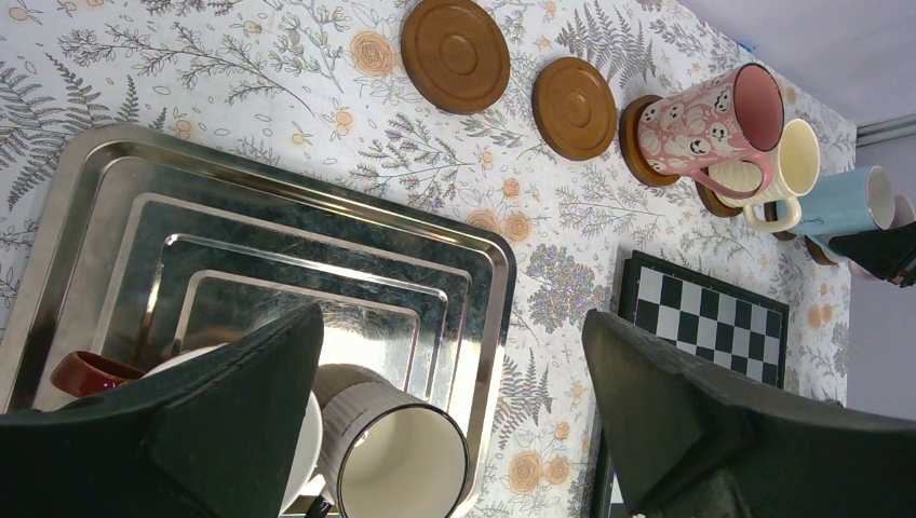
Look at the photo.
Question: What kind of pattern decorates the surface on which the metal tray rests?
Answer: The surface is decorated with a pattern of flowers, leaves and branches.

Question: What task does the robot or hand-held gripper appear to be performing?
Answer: It appears to be moving cups between a metal tray and a row of round brown coasters.

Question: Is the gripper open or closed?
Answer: It is open.

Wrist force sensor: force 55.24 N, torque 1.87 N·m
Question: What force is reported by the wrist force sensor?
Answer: The wrist force sensor reports a force of 55.24 N.

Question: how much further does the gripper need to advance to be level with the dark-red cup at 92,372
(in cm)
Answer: 2.7 centimetres in the pointing direction.

